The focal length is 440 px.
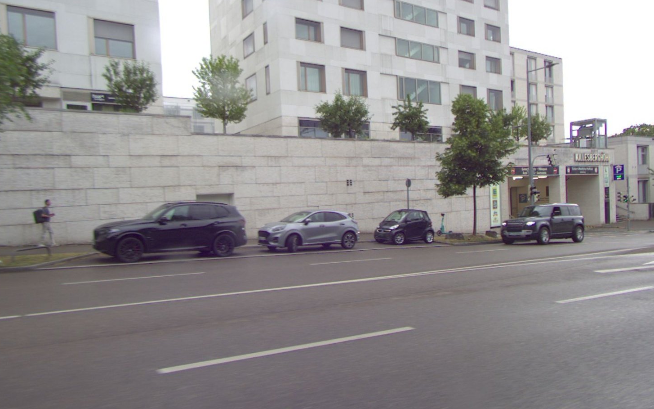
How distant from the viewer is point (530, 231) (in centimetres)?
2068

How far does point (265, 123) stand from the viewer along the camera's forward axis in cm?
3141

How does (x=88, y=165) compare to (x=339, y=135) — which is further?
(x=339, y=135)

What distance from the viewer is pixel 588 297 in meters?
7.36

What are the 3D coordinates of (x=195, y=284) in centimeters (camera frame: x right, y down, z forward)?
(-253, 148, 839)

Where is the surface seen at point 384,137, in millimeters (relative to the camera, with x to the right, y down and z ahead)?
(3627, -4101, 28457)

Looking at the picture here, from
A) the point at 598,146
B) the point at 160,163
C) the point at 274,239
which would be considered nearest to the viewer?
the point at 274,239

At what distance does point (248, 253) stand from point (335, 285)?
707cm

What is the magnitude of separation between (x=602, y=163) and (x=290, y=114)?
109 ft

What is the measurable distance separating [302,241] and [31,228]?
11.2m

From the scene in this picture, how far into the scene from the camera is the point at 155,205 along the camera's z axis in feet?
66.7

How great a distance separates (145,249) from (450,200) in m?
23.8

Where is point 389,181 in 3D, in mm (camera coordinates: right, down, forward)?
(3962, -1450, 28710)

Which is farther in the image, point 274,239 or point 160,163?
point 160,163

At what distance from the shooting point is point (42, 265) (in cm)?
1150

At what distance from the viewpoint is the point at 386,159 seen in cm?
2858

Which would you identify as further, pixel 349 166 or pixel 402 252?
pixel 349 166

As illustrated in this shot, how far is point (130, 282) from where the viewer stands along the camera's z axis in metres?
8.47

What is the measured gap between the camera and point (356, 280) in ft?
29.1

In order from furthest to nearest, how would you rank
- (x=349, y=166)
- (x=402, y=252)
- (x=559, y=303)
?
(x=349, y=166) > (x=402, y=252) > (x=559, y=303)

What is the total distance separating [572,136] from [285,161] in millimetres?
35065

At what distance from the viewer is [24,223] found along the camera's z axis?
56.9ft

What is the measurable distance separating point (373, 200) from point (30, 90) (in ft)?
64.0
